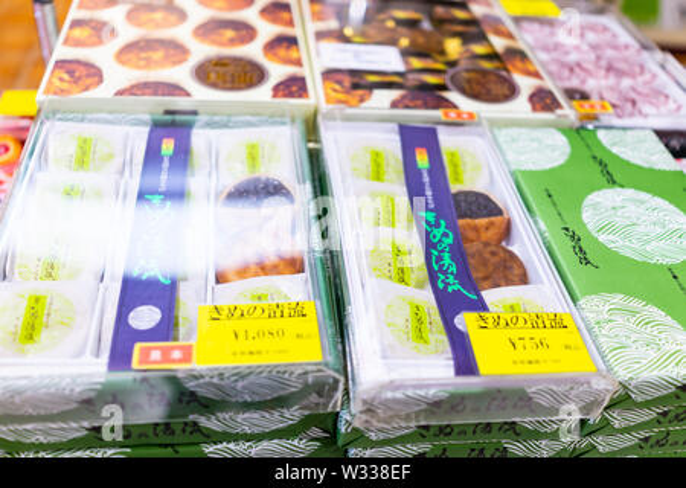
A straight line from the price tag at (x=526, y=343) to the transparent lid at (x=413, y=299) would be 7.6 centimetres long.
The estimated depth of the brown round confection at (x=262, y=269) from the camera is 64.1 centimetres.
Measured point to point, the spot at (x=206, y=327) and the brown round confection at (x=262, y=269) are 7.5 centimetres apart.
